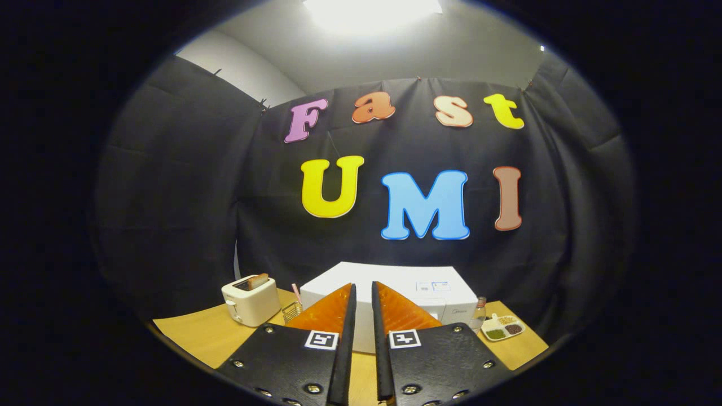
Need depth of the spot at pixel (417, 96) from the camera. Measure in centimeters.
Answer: About 72.8 centimeters from the camera.
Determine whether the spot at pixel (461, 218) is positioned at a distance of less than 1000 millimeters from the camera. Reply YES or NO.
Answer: YES
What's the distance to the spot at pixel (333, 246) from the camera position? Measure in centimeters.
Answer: It's about 75.7 centimeters away.
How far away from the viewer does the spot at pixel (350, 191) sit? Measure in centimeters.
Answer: That's 75.5 centimeters.
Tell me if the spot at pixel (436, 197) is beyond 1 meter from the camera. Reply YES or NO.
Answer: NO
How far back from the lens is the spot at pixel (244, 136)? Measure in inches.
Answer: I'd say 34.9 inches.
